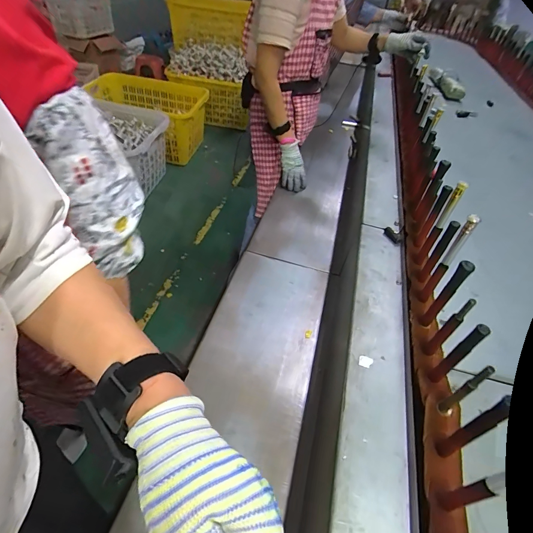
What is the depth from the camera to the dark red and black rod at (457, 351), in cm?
45.0
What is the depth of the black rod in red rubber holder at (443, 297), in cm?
52.8
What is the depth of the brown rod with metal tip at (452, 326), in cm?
49.1
